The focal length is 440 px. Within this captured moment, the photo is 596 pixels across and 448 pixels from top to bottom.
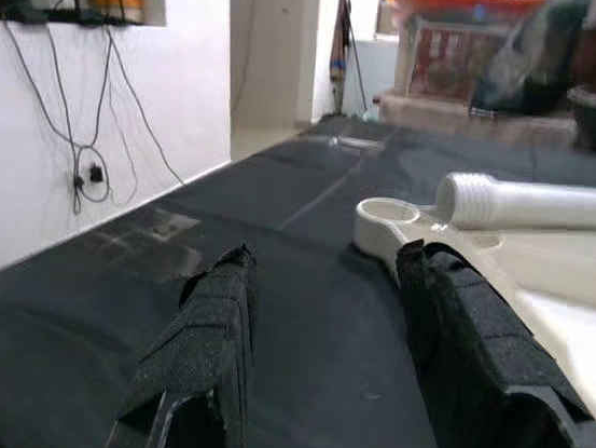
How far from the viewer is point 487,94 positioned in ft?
3.777

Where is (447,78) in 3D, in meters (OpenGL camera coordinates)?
(0.401, 0.392, -1.184)

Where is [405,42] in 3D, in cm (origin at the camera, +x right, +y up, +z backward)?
(29.7, 50.0, -121.2)

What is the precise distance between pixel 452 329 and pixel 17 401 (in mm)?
238

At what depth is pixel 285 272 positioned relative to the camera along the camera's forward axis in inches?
13.96

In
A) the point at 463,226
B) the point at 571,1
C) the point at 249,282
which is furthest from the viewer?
the point at 571,1

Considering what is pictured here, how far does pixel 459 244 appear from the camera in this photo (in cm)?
37.2

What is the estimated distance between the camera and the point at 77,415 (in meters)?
0.220

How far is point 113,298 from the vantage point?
0.309 m

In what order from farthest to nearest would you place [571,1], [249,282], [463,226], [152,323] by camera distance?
[571,1], [463,226], [152,323], [249,282]

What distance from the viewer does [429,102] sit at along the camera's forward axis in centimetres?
120.6

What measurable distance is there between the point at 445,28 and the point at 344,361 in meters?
1.117

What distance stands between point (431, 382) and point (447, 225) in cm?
34.2

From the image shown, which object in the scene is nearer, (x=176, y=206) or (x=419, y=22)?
(x=176, y=206)

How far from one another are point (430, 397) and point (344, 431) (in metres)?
0.156

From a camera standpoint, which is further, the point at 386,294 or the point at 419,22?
the point at 419,22

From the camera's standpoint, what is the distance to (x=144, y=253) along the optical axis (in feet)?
1.205

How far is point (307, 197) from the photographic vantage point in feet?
1.650

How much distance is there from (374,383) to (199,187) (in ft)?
1.092

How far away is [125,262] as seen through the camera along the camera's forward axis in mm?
351

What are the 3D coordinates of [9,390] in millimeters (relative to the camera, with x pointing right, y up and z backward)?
(-150, -86, -230)

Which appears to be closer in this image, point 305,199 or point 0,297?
point 0,297

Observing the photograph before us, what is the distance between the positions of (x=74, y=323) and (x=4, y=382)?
0.053m
